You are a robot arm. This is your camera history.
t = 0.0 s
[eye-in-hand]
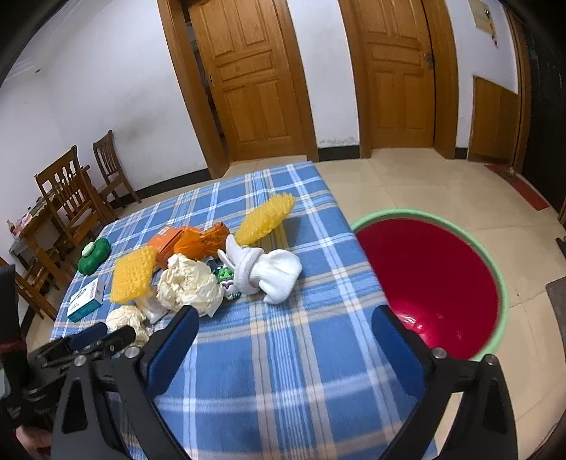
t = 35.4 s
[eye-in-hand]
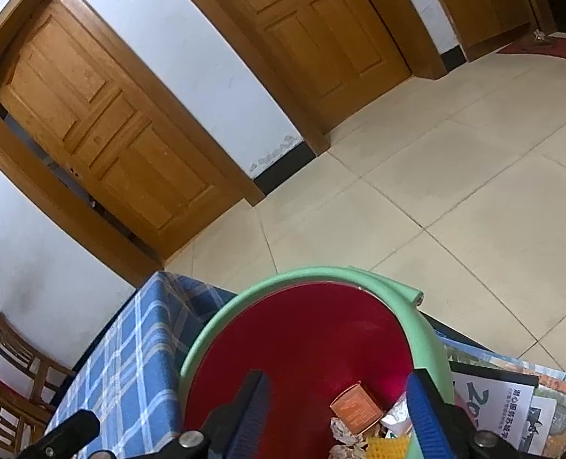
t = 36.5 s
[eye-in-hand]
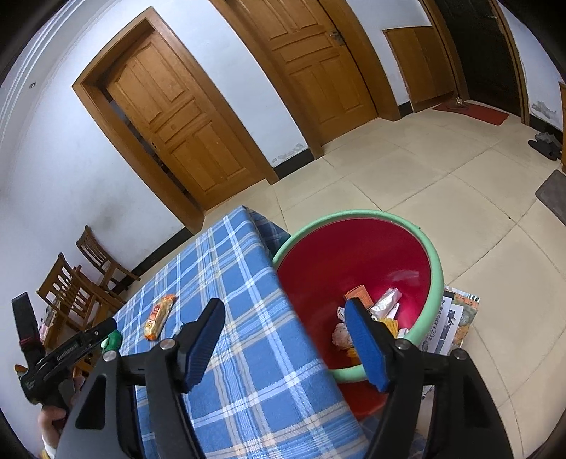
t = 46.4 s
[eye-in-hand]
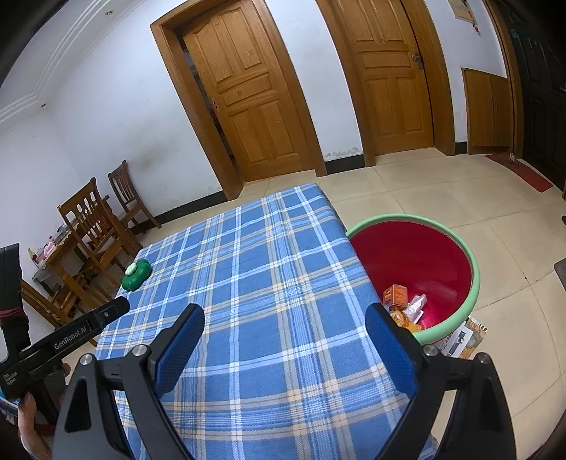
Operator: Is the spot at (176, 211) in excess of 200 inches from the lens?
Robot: nope
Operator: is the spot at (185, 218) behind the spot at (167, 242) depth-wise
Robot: yep
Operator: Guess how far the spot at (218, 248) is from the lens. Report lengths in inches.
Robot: 16.8 inches
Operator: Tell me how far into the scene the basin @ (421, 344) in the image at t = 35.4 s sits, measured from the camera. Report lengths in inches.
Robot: 5.9 inches
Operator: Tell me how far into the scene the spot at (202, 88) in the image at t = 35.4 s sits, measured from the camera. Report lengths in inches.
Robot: 59.8 inches
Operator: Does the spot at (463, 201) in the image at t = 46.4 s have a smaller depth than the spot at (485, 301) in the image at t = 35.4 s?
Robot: nope
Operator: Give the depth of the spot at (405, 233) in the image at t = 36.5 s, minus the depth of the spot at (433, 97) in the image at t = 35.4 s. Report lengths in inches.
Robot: -49.8 inches
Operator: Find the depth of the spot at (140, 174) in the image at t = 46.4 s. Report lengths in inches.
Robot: 74.7 inches
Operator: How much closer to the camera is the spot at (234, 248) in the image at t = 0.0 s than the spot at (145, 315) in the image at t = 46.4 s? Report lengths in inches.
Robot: 5.7 inches
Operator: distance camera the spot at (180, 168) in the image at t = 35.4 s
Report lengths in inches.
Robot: 75.7 inches
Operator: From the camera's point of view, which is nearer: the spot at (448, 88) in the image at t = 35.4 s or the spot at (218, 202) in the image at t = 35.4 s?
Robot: the spot at (448, 88) in the image at t = 35.4 s
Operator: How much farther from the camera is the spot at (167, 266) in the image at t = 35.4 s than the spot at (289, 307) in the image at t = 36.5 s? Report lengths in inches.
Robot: 75.3 inches
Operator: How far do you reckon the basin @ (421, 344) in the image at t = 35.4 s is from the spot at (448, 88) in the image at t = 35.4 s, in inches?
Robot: 71.2 inches
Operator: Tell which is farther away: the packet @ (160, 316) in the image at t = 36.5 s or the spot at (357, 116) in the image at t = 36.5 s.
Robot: the spot at (357, 116) in the image at t = 36.5 s
